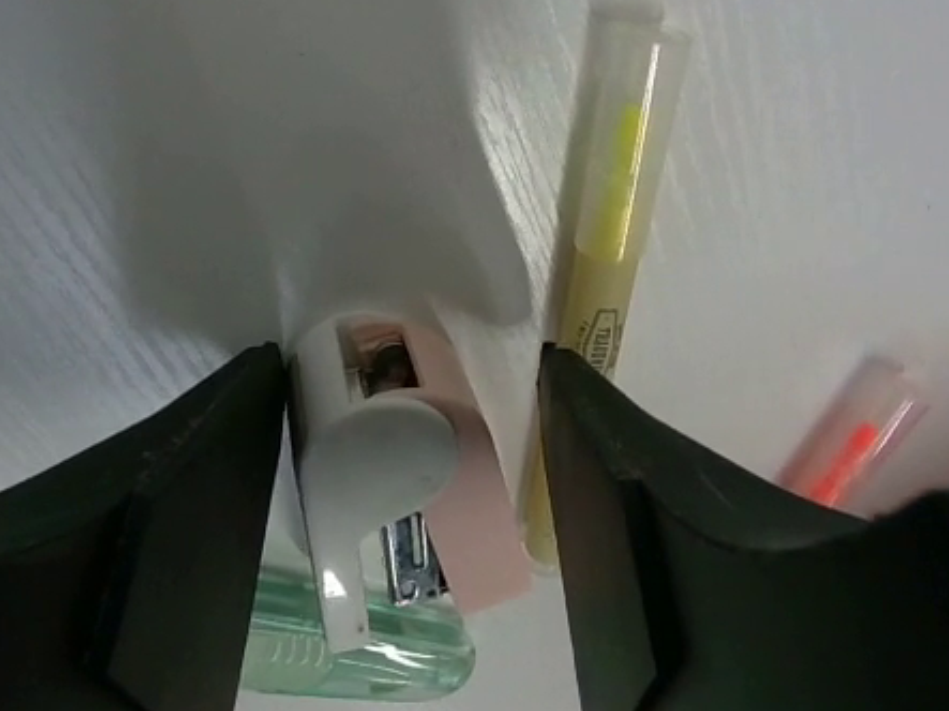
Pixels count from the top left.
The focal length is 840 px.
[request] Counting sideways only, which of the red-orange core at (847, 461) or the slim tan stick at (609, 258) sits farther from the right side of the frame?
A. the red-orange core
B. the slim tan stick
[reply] B.
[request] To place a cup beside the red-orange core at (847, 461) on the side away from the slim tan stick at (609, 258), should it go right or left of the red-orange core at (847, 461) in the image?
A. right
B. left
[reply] A.
